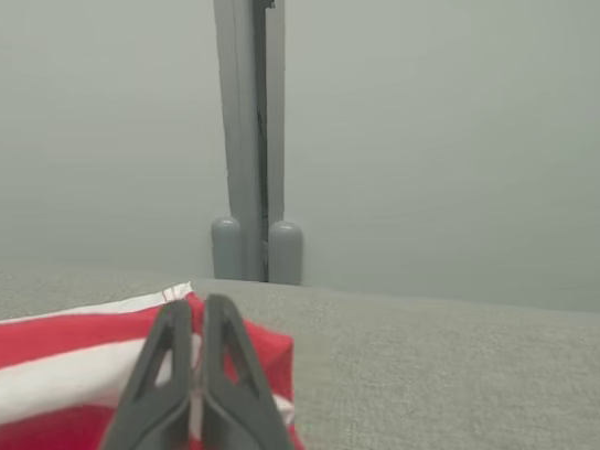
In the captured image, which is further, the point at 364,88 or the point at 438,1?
the point at 364,88

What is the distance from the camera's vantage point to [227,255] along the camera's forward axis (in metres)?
0.679

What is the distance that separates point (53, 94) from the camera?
603 mm

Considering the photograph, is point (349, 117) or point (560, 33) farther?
point (349, 117)

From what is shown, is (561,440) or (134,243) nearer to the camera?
(561,440)

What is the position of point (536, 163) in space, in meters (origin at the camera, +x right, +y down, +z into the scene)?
(0.222, -0.057, 0.583)

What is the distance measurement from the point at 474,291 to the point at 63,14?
1.796 feet

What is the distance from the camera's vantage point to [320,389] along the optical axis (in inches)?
9.93

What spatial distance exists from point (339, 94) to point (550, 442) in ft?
1.326

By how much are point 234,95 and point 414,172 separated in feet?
0.667

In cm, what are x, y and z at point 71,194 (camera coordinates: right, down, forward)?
(-29.6, -4.1, 67.2)

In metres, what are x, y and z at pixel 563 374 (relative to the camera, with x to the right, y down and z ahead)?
(0.120, 0.070, 0.275)

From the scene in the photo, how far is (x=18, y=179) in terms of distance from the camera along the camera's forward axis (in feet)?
2.189

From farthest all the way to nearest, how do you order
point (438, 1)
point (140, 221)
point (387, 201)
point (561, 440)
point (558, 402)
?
point (140, 221)
point (387, 201)
point (438, 1)
point (558, 402)
point (561, 440)

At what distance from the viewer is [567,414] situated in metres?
0.251

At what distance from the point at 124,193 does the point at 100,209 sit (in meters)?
0.045

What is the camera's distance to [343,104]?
0.574 meters

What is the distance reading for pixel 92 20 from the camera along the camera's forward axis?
55.8cm

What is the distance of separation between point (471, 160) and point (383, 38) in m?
0.150

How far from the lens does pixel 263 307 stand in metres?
0.315

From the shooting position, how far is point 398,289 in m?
0.676

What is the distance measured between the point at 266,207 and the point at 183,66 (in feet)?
0.633

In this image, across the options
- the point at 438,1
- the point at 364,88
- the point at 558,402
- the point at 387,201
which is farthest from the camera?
the point at 387,201
